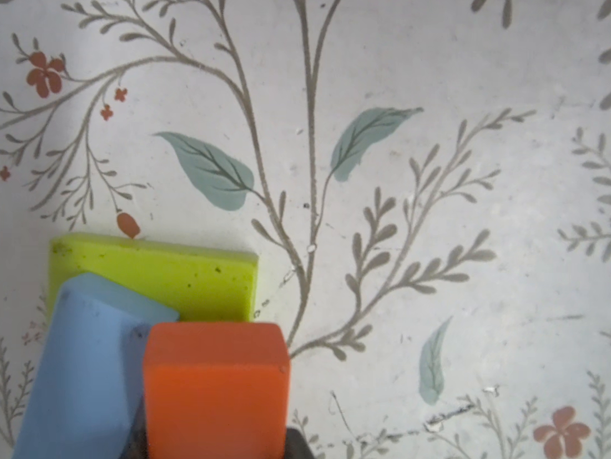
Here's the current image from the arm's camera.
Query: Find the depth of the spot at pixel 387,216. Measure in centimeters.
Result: The camera is separated from the spot at pixel 387,216 by 11.6 centimetres.
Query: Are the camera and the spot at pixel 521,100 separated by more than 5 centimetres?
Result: yes
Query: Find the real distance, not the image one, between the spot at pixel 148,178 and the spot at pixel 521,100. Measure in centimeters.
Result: distance from the spot at pixel 148,178 to the spot at pixel 521,100 is roughly 10.6 centimetres
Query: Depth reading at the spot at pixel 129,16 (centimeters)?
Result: From where the picture was taken, the spot at pixel 129,16 is about 10.4 centimetres away.
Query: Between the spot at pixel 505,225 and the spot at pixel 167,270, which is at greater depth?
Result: Of the spot at pixel 505,225 and the spot at pixel 167,270, the one with the larger depth is the spot at pixel 505,225.
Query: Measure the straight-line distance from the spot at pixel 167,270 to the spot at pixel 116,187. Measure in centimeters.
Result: The straight-line distance between the spot at pixel 167,270 and the spot at pixel 116,187 is 3.4 centimetres.
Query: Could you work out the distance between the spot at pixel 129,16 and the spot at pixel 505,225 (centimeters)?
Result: The Euclidean distance from the spot at pixel 129,16 to the spot at pixel 505,225 measures 12.2 centimetres.
